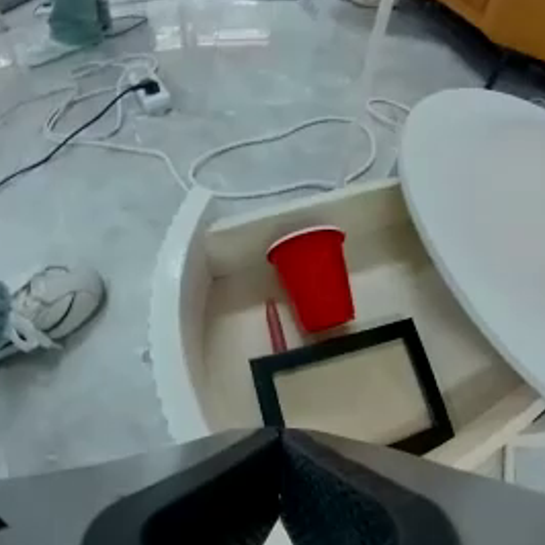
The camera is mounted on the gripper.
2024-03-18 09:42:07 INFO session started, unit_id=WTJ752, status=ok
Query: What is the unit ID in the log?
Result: The unit ID is WTJ752.
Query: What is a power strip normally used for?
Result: It is used to plug several electrical devices into one outlet.
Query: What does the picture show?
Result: A gripper is above an open white drawer or compartment holding a red cup, a black frame and a slim red object, with cables and a shoe on the floor nearby.
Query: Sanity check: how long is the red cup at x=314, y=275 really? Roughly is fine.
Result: Around 9 centimeters.
